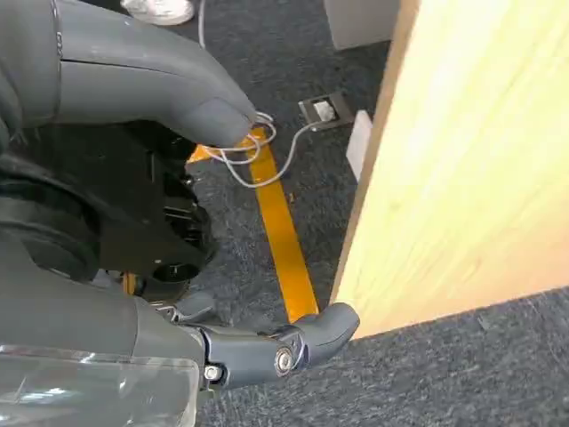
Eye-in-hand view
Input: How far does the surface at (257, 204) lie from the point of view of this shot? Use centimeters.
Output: 99.9 cm.
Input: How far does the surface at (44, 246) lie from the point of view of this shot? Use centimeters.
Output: 23.8 cm.
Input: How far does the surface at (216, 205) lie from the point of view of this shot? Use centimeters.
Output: 98.8 cm.
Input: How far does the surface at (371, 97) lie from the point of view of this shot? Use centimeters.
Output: 124.3 cm.
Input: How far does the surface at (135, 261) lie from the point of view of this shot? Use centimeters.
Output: 38.4 cm.
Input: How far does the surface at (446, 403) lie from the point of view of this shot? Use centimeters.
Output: 73.3 cm.
